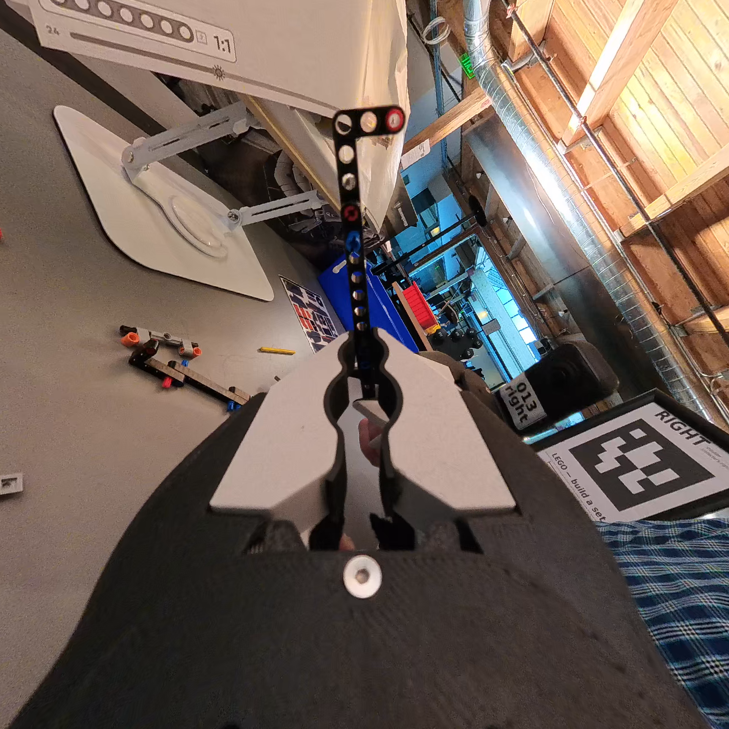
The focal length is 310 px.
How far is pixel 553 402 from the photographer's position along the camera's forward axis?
225 mm

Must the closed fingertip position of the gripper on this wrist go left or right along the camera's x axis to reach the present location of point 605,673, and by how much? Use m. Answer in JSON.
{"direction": "right", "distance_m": 0.031}

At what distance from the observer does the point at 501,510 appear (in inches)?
2.47

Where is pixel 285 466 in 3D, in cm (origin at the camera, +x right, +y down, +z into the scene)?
(-1.8, 2.4, 7.2)

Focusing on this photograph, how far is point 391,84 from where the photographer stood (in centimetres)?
38.1

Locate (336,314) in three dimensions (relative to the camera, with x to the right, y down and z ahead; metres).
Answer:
(-0.063, -0.114, 0.702)

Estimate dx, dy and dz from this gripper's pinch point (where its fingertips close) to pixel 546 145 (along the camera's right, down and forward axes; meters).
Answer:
(2.035, -2.422, 3.261)

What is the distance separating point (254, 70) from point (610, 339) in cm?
473.1

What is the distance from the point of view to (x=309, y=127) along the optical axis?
0.806 feet

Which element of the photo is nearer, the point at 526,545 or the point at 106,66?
the point at 526,545

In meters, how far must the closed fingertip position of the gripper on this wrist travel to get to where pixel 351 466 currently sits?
0.303

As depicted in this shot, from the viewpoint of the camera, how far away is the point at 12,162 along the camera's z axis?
0.207 metres

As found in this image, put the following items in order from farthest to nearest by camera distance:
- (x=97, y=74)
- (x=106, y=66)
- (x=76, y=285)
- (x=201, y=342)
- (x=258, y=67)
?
(x=106, y=66), (x=97, y=74), (x=201, y=342), (x=76, y=285), (x=258, y=67)

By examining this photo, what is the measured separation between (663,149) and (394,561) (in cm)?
458.9

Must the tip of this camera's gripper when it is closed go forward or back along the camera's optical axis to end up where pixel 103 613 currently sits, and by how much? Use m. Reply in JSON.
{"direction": "back", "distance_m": 0.103}

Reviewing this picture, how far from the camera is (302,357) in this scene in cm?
44.5

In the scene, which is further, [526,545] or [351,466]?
[351,466]

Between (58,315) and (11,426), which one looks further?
(58,315)

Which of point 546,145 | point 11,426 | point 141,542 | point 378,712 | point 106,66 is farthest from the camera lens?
point 546,145

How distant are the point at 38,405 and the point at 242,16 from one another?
0.766ft

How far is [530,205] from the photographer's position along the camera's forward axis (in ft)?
13.012

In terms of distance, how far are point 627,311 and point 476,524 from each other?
4.388 meters

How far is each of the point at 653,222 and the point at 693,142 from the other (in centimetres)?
63.4

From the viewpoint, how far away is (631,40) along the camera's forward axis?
239.7cm

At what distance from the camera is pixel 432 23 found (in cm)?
411.0

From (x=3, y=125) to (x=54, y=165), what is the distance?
29 millimetres

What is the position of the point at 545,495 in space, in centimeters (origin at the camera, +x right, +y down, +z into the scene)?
(3.9, 2.8, 6.5)
